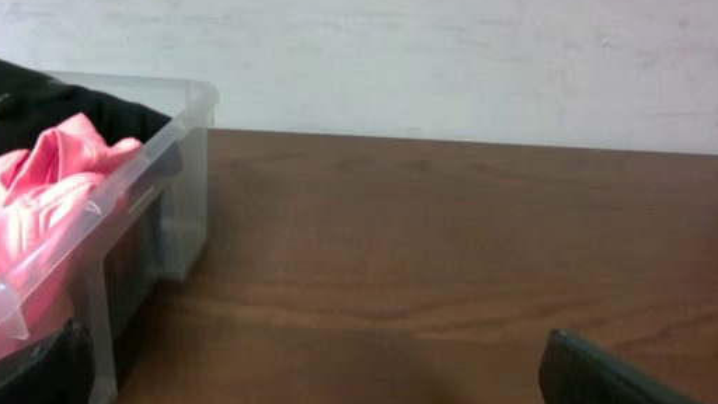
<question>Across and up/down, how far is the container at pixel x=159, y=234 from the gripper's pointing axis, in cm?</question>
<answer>Move the gripper 11.5cm left and 9.1cm down.</answer>
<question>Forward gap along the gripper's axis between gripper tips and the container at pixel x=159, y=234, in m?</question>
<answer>Still 0.217m.</answer>
